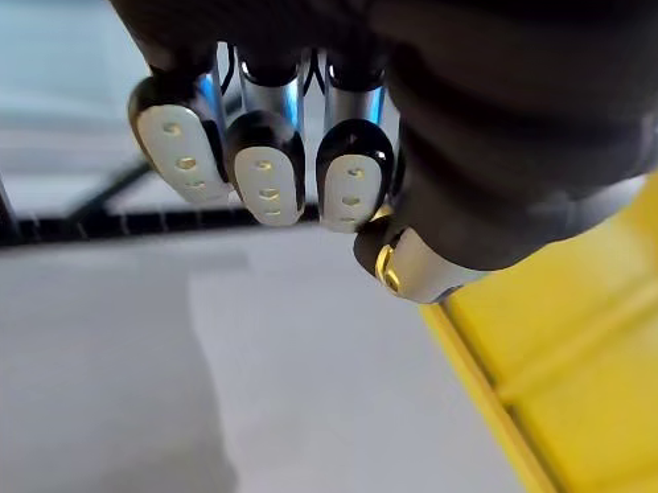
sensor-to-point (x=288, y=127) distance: 12 centimetres
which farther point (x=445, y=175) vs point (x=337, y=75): point (x=337, y=75)
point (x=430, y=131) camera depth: 7 centimetres
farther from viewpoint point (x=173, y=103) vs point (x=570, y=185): point (x=173, y=103)
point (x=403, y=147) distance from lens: 8 centimetres
